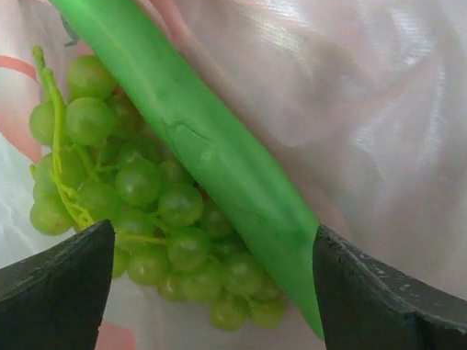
depth to the long green vegetable at (209, 144):
15 cm
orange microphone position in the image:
not visible
